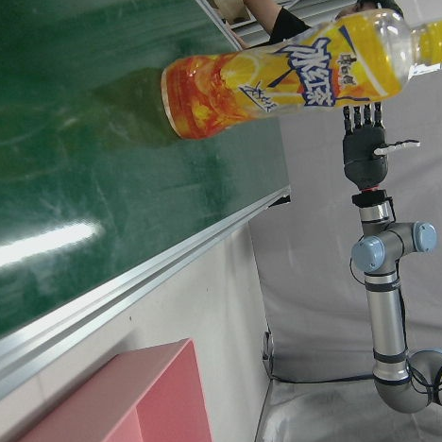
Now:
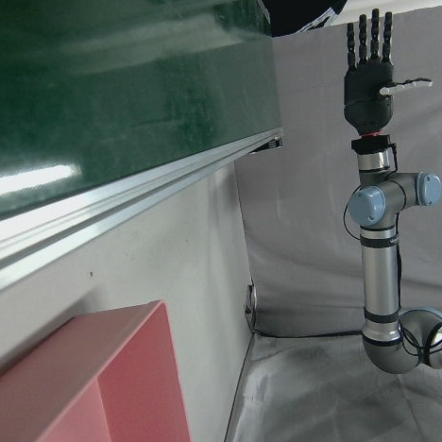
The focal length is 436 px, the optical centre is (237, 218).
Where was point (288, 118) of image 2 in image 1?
[296, 175]
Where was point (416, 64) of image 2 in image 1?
[410, 124]
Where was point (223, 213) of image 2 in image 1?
[239, 264]
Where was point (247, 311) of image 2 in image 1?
[265, 357]
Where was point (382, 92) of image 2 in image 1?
[376, 152]
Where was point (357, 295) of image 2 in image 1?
[370, 339]
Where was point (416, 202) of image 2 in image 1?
[413, 249]
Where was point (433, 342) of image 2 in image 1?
[441, 380]
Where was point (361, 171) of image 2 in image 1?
[363, 222]
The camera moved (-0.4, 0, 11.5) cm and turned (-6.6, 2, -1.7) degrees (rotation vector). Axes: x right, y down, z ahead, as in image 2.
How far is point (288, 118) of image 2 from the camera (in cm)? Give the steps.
Same point in image 1: (296, 175)
Lens distortion: small
With the camera's turn undone = (296, 175) rotated by (6.6, -2, 1.7) degrees = (283, 125)
Disparity in y = 125 − 118 = 7 px, too small to triangulate
Estimated depth ≈ 139.4 cm
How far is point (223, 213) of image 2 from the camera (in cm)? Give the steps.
Same point in image 1: (239, 264)
Lens distortion: small
With the camera's turn undone = (239, 264) rotated by (6.6, -2, 1.7) degrees = (223, 213)
Disparity in x = 223 − 223 = 0 px, too small to triangulate
Estimated depth ≈ 125.3 cm
